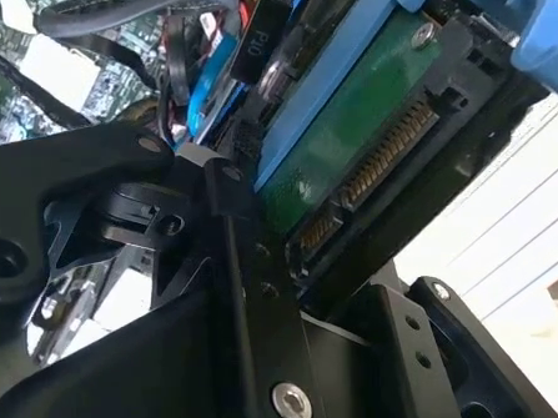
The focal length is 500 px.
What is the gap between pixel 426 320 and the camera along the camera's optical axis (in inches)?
3.94

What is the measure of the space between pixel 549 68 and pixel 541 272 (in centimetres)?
44.0

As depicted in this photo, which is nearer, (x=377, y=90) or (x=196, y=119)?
(x=377, y=90)

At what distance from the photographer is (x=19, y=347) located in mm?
67

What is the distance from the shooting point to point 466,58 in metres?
0.09

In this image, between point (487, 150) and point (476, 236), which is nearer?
point (487, 150)

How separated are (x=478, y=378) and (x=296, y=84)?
8.4cm

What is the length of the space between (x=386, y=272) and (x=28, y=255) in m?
0.08

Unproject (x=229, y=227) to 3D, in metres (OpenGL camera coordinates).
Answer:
(-0.009, -0.003, -0.091)

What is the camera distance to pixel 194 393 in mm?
68

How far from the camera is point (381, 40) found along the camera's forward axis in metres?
0.11

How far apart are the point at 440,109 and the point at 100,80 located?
28.2 cm

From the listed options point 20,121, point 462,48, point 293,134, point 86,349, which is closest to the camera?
point 86,349

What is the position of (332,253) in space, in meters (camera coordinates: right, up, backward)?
(0.011, -0.009, -0.105)

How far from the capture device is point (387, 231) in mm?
100

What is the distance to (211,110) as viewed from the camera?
210 mm

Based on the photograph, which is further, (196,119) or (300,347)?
(196,119)

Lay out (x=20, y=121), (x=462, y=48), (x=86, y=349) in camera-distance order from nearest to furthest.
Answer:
1. (x=86, y=349)
2. (x=462, y=48)
3. (x=20, y=121)

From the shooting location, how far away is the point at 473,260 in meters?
0.45

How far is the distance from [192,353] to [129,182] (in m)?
0.04

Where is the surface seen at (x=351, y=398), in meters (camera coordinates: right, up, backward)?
(0.012, -0.031, -0.082)

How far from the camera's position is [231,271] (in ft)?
0.27

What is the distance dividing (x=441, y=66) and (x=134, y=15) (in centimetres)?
7.9
